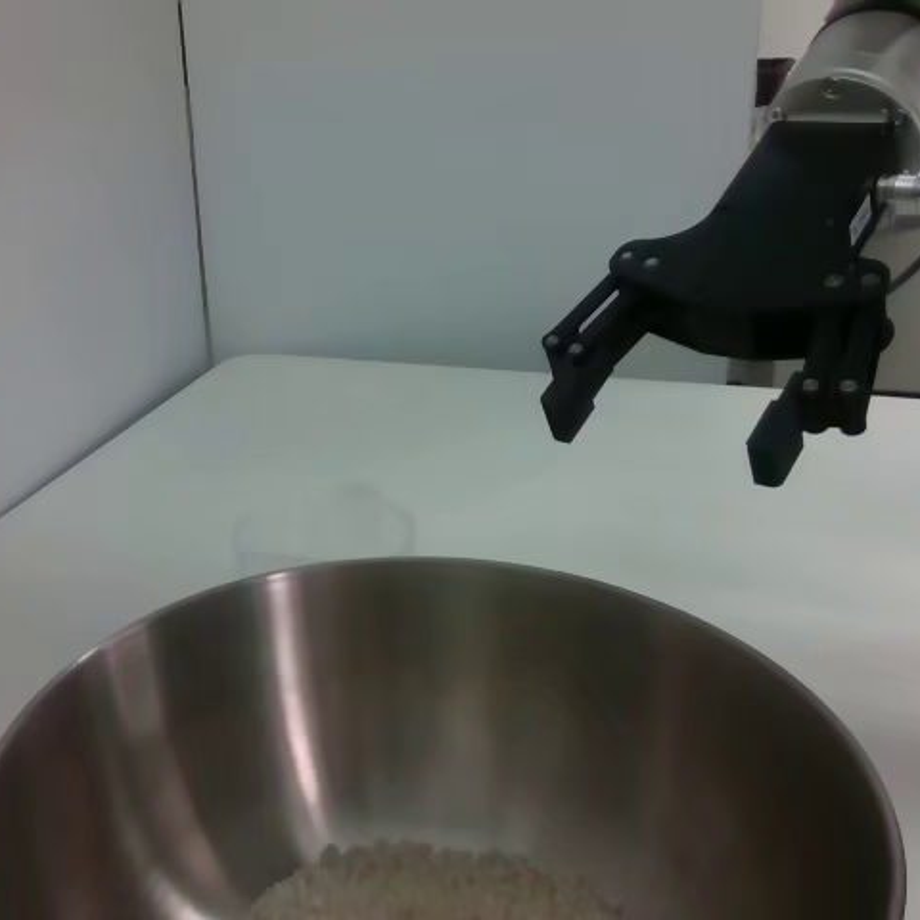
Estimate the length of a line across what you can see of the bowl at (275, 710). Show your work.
Physical span ≈ 21.9 cm
Edges: (2, 738), (853, 738)
Span in the image = 853 - 2 = 851 px
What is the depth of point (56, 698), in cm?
33.3
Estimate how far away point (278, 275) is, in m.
0.90
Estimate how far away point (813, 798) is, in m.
0.30
